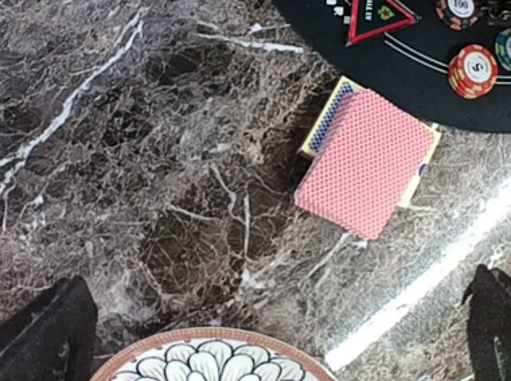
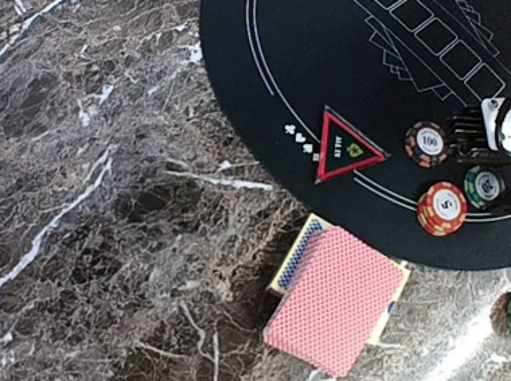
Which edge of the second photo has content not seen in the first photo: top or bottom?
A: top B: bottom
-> A
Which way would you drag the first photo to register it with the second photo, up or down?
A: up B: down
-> B
